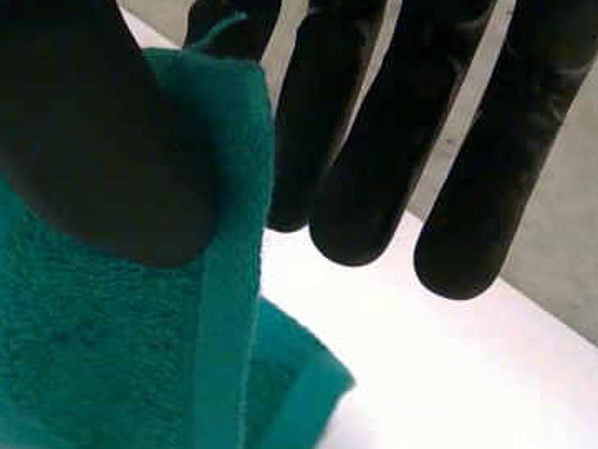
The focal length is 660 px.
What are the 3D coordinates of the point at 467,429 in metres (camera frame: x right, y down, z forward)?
(0.095, 0.116, 0.365)

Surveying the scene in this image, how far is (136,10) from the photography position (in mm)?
753

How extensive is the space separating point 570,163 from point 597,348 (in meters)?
0.171

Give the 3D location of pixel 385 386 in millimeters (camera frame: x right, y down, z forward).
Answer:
(48, 91, 361)

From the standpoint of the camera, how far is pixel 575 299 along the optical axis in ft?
2.044

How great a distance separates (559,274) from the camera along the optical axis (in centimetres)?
62.5

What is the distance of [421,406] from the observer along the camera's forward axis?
36.3cm

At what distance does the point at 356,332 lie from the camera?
0.399m

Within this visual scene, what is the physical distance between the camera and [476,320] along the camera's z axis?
1.701ft

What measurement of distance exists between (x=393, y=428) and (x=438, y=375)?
87 millimetres

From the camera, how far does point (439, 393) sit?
0.386 metres

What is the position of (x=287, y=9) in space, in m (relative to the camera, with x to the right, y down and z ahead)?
(-0.013, -0.217, 0.683)

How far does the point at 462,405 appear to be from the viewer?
15.26 inches

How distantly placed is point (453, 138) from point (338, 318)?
0.301m

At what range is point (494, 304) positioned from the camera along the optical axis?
573 millimetres
